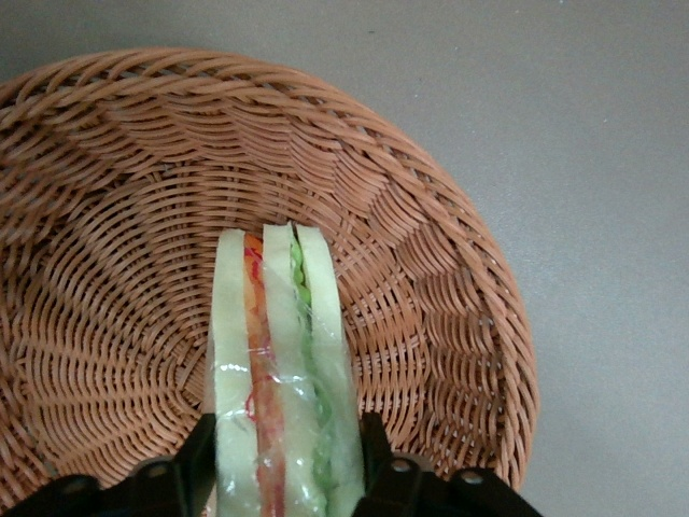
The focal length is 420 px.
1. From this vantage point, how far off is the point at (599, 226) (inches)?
approx. 8.5 inches
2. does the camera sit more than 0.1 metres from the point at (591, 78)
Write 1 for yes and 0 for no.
1
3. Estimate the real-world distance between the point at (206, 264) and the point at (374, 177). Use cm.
approx. 9.4 centimetres
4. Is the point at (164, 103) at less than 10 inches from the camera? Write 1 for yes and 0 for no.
1
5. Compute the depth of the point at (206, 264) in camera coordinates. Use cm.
approx. 20.3 centimetres
